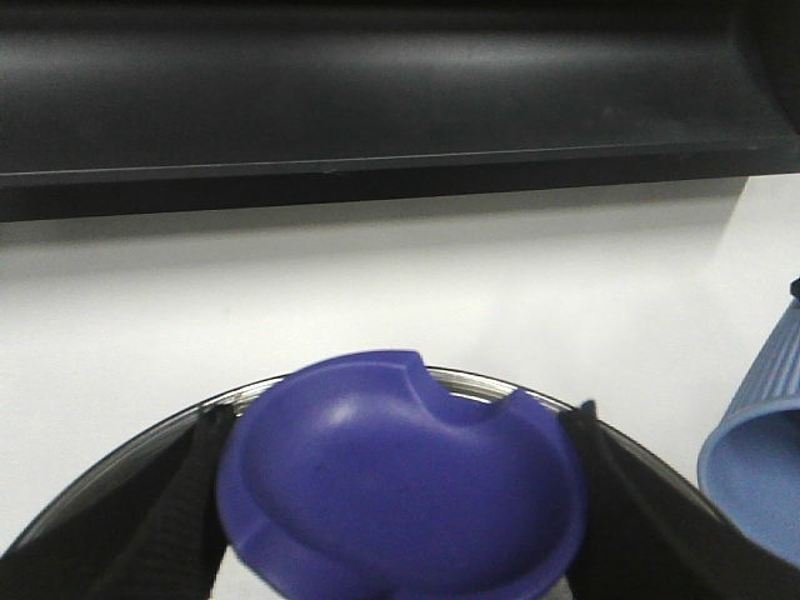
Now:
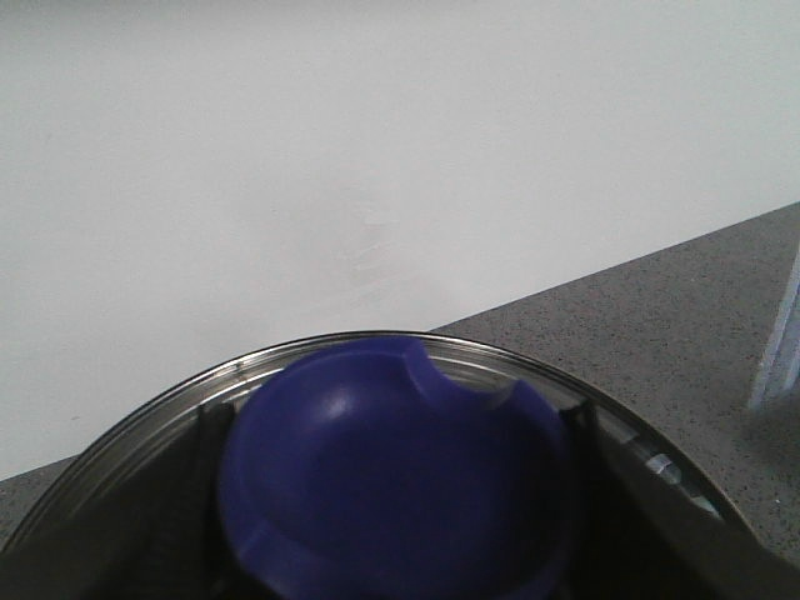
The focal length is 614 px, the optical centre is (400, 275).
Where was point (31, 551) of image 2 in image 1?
on the gripper
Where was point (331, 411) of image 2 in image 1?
moved
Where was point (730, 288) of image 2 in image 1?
out of view
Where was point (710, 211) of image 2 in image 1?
out of view
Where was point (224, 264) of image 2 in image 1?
hidden
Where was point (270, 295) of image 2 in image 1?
hidden
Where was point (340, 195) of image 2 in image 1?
hidden
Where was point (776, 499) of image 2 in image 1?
out of view
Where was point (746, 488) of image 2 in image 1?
out of view
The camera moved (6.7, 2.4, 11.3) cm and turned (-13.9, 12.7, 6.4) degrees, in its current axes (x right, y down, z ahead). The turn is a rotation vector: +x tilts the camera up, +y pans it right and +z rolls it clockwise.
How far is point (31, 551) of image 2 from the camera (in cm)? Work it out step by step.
In image 1: it moves with the camera, so can't triangulate
Depth by eye ≈ 6.6 cm
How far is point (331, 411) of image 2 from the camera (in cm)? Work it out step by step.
In image 1: it moved, so can't triangulate
Depth by eye ≈ 10.9 cm
